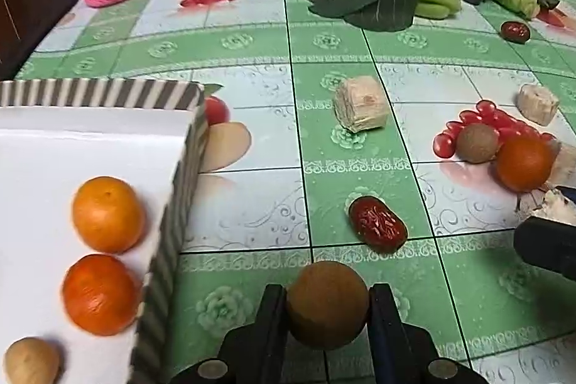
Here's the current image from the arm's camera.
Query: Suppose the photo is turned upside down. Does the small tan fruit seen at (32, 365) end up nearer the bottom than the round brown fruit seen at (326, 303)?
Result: no
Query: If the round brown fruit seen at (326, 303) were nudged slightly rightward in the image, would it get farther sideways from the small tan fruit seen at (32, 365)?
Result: yes
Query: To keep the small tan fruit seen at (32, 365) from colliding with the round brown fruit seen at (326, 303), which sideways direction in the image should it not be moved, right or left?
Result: right
